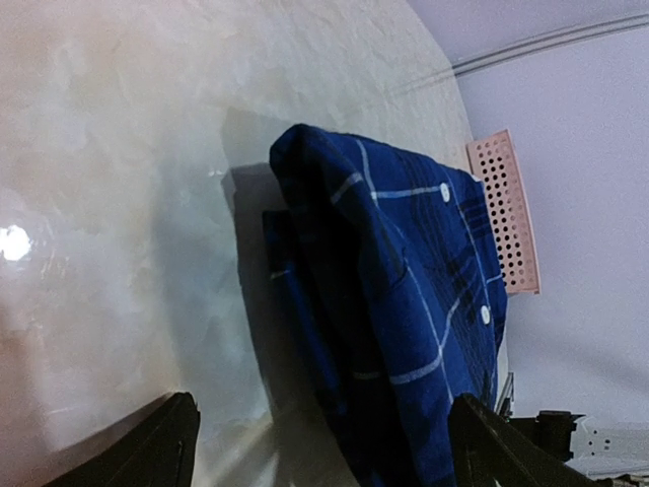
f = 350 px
1. Which side of the image centre is crowded by the white button seen at [442, 187], right or left?
right
2. Ignoring the half of the frame that the white button seen at [442, 187] is in, which half remains to look at, left or right?
left
